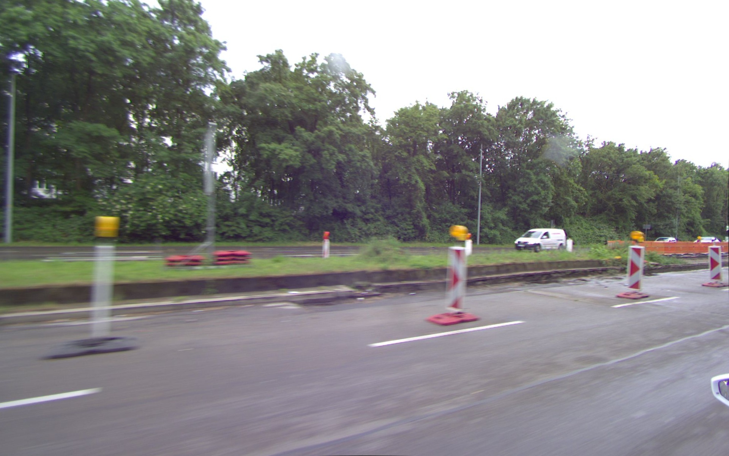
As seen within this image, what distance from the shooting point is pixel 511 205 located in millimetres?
41507

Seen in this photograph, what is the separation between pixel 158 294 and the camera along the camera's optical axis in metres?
7.44

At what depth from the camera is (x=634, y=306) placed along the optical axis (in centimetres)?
782

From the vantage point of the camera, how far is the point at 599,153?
5470 centimetres

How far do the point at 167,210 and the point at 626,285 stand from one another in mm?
24459

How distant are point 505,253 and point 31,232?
87.4ft

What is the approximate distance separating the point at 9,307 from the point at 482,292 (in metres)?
9.78

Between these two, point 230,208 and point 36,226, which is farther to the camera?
point 230,208

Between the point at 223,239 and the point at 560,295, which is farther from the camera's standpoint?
the point at 223,239

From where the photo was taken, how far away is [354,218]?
32383 millimetres

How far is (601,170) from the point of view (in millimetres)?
52181

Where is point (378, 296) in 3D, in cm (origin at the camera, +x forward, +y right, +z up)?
(910, 27, -155)

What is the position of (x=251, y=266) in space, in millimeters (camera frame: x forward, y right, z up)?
(9316, -2897, -857)

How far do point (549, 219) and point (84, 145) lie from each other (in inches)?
1662

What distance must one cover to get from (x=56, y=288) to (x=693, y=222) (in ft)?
272

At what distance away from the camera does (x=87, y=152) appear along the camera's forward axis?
23.7m

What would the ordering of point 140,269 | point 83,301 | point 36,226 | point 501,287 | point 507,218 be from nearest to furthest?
1. point 83,301
2. point 140,269
3. point 501,287
4. point 36,226
5. point 507,218

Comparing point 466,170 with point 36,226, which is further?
point 466,170

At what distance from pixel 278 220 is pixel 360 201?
27.1 feet

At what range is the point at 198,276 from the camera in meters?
7.91

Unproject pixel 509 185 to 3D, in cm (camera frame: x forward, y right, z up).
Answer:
(4737, 1799, 551)

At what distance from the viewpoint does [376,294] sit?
926cm

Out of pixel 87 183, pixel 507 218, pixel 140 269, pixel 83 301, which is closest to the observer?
pixel 83 301
